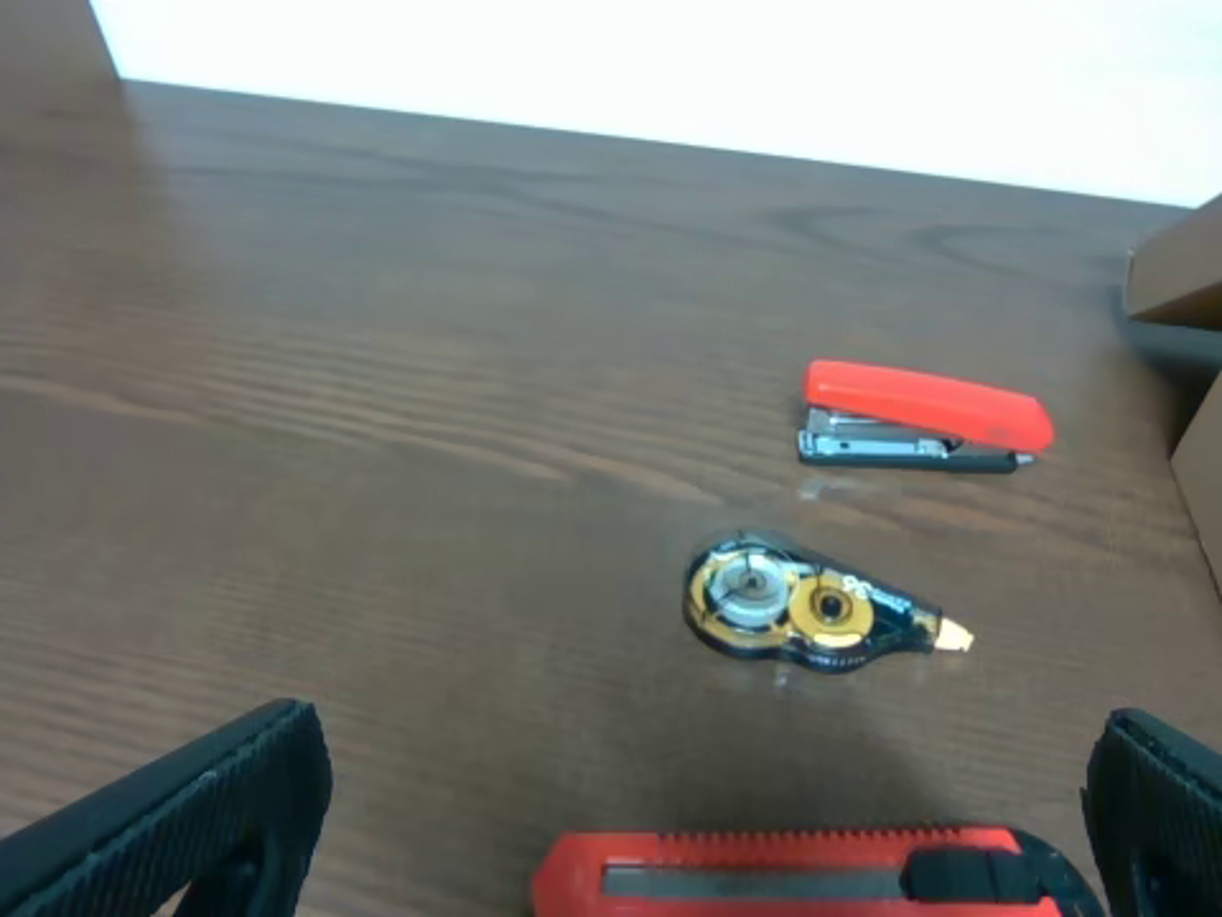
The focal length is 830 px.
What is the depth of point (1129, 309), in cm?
41.9
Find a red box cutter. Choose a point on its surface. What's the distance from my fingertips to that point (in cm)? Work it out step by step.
Where the fingertips would meet: at (696, 753), depth ≈ 9.5 cm
Red box cutter: at (803, 874), depth ≈ 21.5 cm
Ahead = object depth − fingertip depth = 21.5 − 9.5 = 12.0 cm
Right of the fingertips ≈ 2.7 cm
Down from the fingertips ≈ 7.4 cm
Straight-line distance = √(ahead² + right² + down²) = √(12.0² + 2.7² + 7.4²) = 14.4 cm
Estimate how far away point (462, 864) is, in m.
0.222
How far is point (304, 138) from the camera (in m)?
0.564
